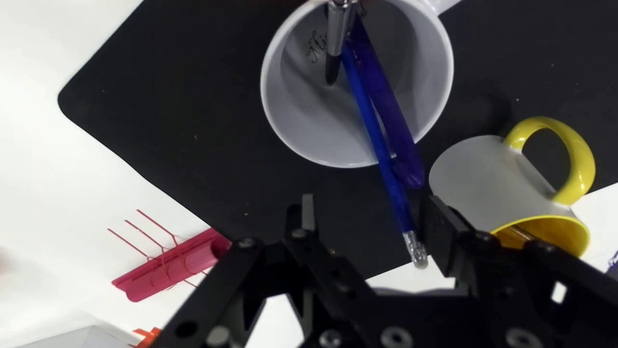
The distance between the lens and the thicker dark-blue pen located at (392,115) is 166 millimetres.
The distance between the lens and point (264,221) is 369 millimetres.
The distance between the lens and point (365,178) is 328 millimetres.
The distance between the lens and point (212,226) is 376 millimetres.
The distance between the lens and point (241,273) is 104 millimetres.
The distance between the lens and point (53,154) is 317 millimetres.
